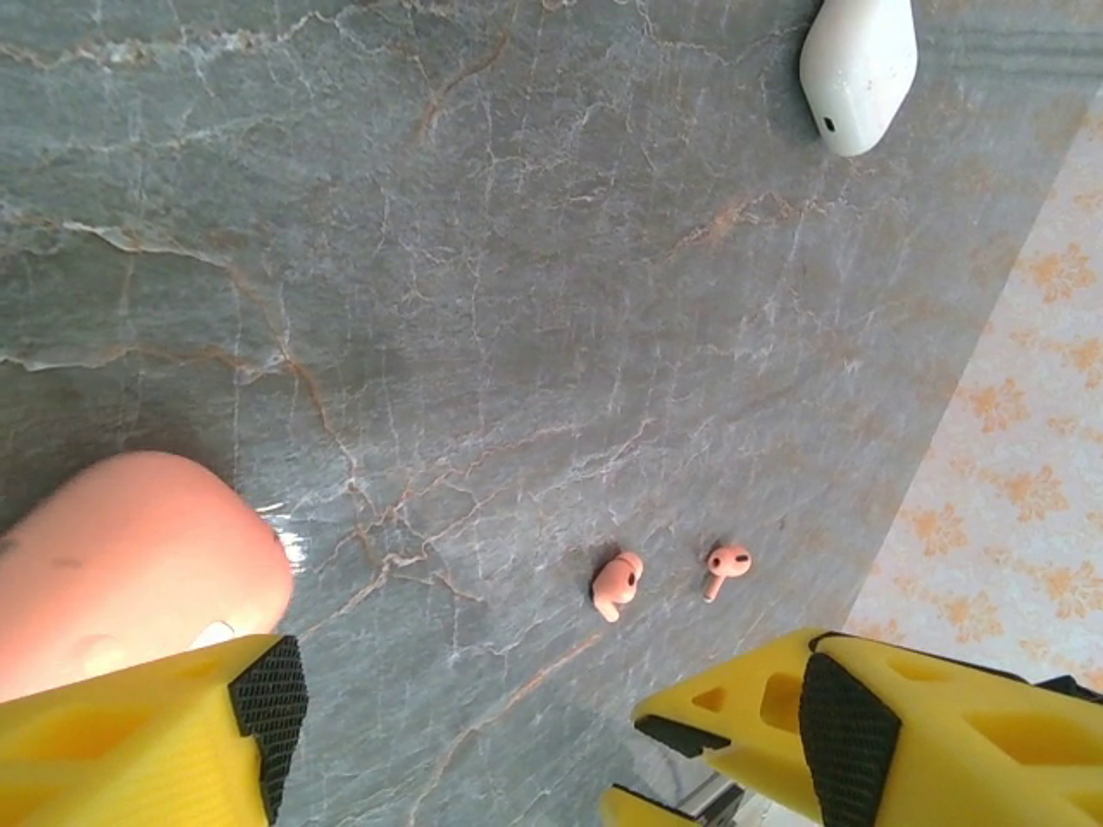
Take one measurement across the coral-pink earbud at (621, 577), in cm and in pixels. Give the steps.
Physical size ≈ 2.6 cm
Edge pixels: (598, 609), (637, 555)
Apparent size = √((637 − 598)² + (609 − 555)²) = 67 px
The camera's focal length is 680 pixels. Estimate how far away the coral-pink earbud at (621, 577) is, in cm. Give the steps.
Depth = focal length × physical size ÷ apparent size = 680 × 2.6 ÷ 67 = 26.4 cm
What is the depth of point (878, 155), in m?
0.300
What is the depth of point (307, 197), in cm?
12.1
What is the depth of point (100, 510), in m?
0.103
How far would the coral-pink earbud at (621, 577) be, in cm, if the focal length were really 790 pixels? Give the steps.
Depth = focal length × physical size ÷ apparent size = 790 × 2.6 ÷ 67 = 30.7 cm
